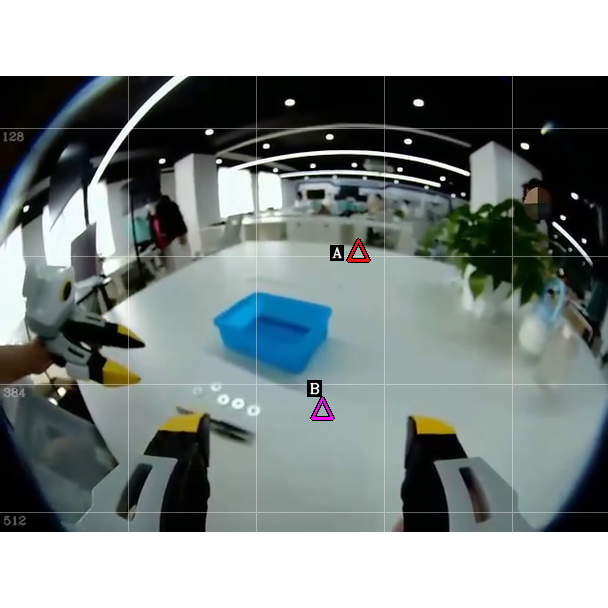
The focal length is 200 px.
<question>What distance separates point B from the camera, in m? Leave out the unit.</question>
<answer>0.235</answer>
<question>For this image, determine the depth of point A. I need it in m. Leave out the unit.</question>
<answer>0.908</answer>
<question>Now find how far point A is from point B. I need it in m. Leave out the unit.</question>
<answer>0.836</answer>
